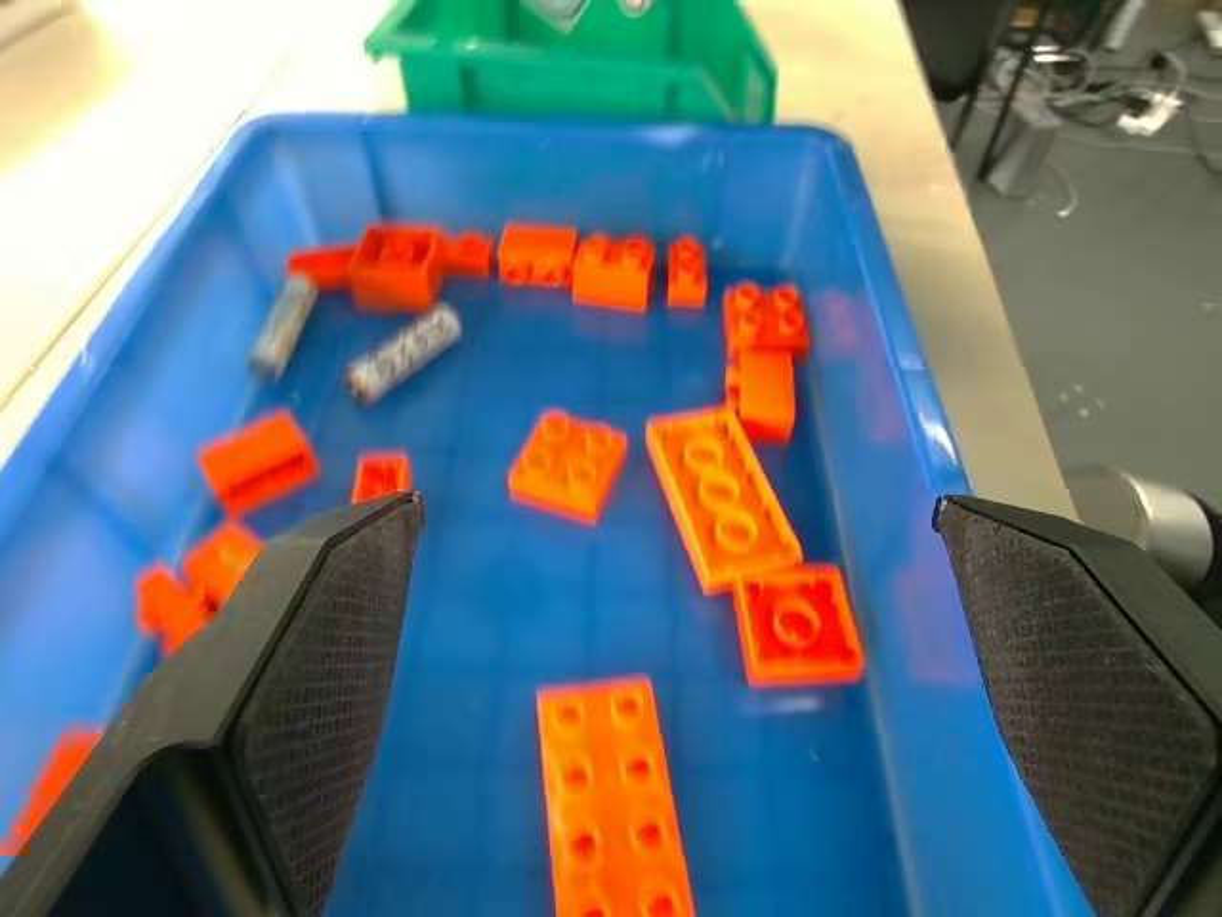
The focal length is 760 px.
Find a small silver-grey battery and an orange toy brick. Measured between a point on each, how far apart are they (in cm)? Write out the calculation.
Small silver-grey battery: pixel (379, 371), depth ≈ 26.7 cm
Orange toy brick: pixel (736, 530), depth ≈ 22.4 cm
Difference in the image plane ≈ 13.0 cm
Depth difference = 26.7 − 22.4 = 4.3 cm
Straight-line distance = √(difference in the image plane² + depth difference²) = √(13.0² + 4.3²) = 13.7 cm
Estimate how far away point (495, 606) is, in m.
0.220
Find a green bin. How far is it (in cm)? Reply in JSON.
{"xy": [652, 37], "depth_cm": 37.8}
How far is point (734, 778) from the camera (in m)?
0.192
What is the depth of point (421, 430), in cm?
26.2
